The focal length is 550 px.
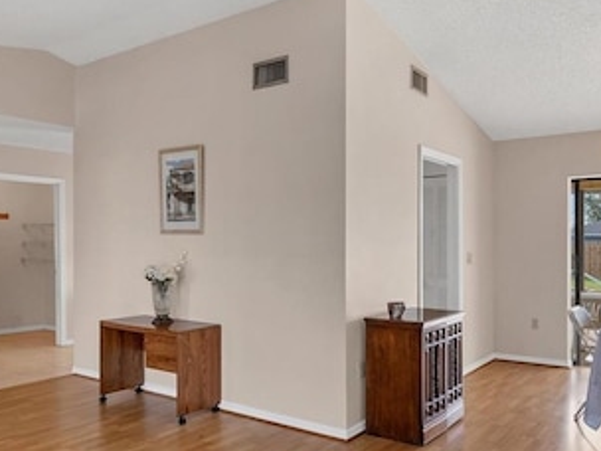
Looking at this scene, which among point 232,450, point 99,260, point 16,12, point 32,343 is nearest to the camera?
point 232,450

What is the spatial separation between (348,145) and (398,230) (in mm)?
937

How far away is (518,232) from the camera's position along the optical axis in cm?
592

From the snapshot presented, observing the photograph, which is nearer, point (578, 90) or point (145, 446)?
point (145, 446)

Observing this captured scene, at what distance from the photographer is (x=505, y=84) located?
191 inches

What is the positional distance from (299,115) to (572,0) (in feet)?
6.63

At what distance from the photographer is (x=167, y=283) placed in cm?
459

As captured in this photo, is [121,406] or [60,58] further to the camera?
[60,58]

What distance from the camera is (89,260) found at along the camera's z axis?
559cm

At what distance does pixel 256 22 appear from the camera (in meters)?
4.27

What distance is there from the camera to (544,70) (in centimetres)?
451

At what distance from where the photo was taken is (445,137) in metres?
5.07

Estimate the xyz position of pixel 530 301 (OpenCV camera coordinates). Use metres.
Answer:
(2.59, 0.86, 5.80)

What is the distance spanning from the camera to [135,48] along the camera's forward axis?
5226 mm

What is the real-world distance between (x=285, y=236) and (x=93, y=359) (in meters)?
2.75

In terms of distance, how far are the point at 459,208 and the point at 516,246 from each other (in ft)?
3.71

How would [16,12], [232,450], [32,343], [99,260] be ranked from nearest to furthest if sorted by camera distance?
[232,450] < [16,12] < [99,260] < [32,343]

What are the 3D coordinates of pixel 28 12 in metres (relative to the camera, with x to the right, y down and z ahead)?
(-2.01, -1.60, 4.48)

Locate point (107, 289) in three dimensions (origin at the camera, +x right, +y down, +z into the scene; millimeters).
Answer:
(-1782, 620, 5404)

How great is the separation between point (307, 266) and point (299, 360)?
0.69 metres

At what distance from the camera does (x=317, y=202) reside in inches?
151

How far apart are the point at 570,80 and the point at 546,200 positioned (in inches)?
61.6

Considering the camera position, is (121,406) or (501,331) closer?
(121,406)
